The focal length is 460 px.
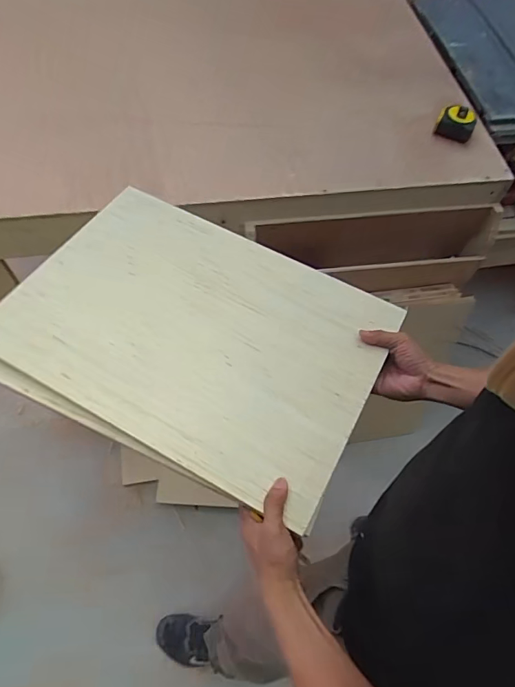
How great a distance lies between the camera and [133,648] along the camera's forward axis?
1.283 metres

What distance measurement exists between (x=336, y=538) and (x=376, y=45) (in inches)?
53.90

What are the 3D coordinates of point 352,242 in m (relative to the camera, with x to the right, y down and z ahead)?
(0.210, -0.223, 1.016)

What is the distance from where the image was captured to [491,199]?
1.002 metres

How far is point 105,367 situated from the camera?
0.635 meters

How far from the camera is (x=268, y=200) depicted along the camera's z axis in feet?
2.953

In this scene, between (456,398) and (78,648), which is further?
(78,648)

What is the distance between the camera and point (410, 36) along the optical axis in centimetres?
117.3

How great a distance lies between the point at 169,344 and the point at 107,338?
8.9 centimetres

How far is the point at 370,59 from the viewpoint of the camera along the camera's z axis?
1.135 metres

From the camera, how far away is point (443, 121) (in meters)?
0.995

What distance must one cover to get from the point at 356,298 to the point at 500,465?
0.317m

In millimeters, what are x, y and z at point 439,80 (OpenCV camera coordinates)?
(474, -686, 1195)

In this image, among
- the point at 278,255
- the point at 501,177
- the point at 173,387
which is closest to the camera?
the point at 173,387

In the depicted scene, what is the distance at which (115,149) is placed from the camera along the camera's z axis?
3.414 ft

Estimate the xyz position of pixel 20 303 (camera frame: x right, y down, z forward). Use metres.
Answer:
(-0.353, -0.060, 0.686)

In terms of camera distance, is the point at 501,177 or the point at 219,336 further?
the point at 501,177

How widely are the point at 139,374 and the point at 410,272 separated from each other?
0.727m

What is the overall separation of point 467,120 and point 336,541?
1.158 m

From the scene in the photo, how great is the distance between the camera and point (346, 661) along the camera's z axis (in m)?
0.442

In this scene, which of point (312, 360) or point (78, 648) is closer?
point (312, 360)

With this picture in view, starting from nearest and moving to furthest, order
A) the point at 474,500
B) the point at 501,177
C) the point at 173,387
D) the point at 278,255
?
1. the point at 474,500
2. the point at 173,387
3. the point at 278,255
4. the point at 501,177

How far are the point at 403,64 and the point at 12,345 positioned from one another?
112.6cm
